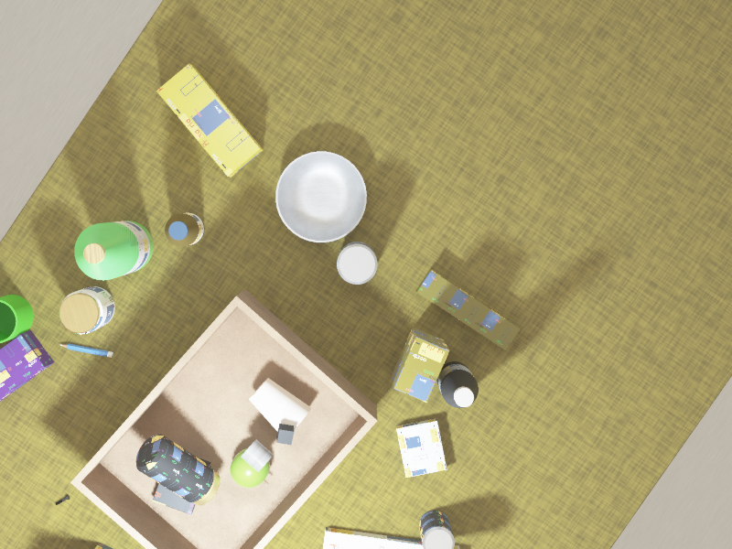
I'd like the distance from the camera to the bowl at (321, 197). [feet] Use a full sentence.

The range from the camera to the bowl at (321, 197) is 8ft.

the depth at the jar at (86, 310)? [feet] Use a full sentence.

From the viewpoint of this photo, the jar at (86, 310) is 8ft away.

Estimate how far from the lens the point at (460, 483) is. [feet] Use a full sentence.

The distance between the lens and the point at (460, 483) is 8ft.

